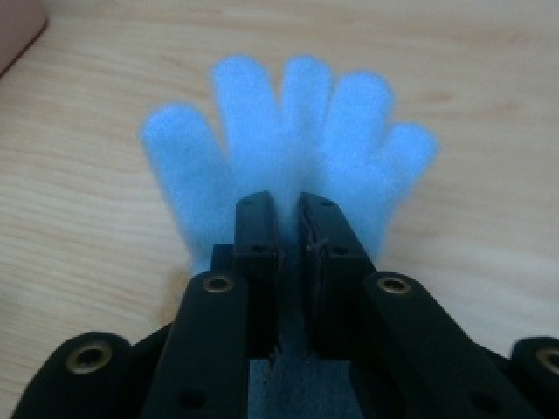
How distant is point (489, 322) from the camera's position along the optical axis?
16.4cm

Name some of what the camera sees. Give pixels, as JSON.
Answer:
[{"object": "glove", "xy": [287, 123]}]

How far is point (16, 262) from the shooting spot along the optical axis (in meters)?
0.18

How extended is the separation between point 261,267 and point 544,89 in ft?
0.76

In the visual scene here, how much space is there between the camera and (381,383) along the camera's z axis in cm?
6.6

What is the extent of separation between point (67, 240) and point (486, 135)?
0.23m

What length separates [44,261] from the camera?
0.603 ft

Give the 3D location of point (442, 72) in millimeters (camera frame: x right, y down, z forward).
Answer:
(99, -84, 240)

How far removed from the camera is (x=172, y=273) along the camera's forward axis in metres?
0.18

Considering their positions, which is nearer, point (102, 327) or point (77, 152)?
point (102, 327)

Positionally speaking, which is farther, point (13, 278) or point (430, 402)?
point (13, 278)

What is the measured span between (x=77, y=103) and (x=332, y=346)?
238mm

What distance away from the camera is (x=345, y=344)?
0.08 metres

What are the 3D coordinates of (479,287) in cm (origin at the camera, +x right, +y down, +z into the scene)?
(8.6, 3.4, 17.2)

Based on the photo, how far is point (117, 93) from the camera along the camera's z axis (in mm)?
244

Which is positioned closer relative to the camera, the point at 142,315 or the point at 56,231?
the point at 142,315

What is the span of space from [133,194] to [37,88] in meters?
0.13

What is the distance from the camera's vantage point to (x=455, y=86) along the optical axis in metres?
0.23
